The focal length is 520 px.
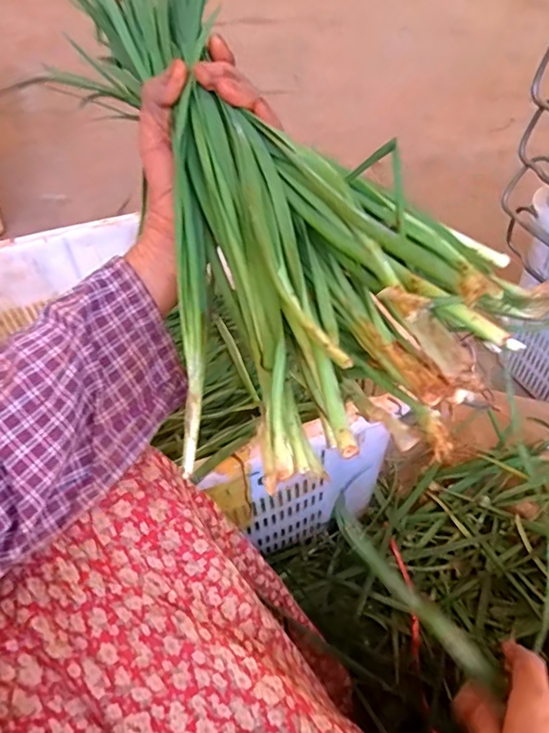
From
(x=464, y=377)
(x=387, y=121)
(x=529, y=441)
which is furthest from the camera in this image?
(x=387, y=121)

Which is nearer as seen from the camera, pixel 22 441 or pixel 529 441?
pixel 22 441

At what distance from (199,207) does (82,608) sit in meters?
0.258

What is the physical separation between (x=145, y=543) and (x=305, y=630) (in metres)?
0.287

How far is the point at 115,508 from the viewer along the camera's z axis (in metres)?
0.352

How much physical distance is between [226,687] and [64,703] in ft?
0.334

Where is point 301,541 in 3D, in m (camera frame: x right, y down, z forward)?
(0.039, 0.254, 0.743)

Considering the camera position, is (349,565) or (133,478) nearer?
(133,478)

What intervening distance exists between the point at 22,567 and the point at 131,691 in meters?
0.105

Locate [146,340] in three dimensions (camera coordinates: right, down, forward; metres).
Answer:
(-0.083, -0.017, 0.347)

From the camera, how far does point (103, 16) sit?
41.0 centimetres

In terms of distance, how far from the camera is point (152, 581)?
34.4 centimetres

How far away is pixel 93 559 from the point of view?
0.341 meters

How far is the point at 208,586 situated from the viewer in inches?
14.56

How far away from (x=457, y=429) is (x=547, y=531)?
0.241 meters

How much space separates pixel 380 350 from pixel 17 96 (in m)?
1.786

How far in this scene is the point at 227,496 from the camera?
55.7 centimetres

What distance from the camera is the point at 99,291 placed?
34.1 centimetres

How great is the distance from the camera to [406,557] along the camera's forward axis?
69.7 cm

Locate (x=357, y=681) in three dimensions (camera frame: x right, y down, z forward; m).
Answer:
(0.106, 0.397, 0.638)

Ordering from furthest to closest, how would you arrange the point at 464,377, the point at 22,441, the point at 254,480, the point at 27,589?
the point at 254,480 → the point at 27,589 → the point at 22,441 → the point at 464,377

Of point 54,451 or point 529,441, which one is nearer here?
point 54,451

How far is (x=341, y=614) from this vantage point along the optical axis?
2.178ft
